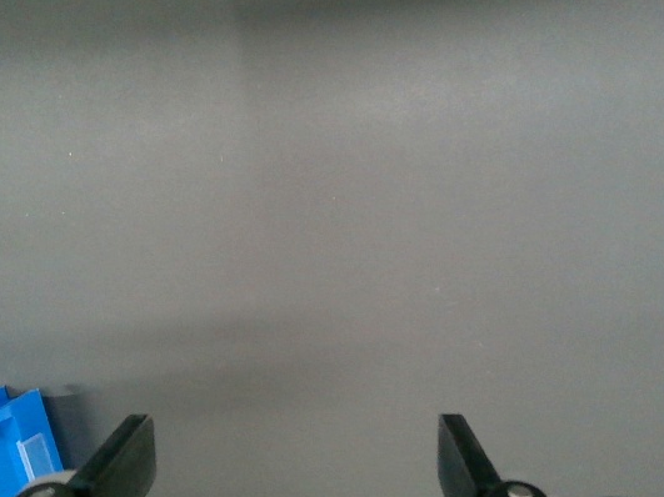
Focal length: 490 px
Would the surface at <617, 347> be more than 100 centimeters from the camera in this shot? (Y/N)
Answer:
N
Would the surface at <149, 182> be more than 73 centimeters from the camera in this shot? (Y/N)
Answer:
N
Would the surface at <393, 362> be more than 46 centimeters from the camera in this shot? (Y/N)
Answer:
Y
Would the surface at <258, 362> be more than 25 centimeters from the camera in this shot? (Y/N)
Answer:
Y
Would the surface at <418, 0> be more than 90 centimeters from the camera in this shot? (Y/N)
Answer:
N
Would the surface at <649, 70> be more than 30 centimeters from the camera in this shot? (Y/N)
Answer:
Y
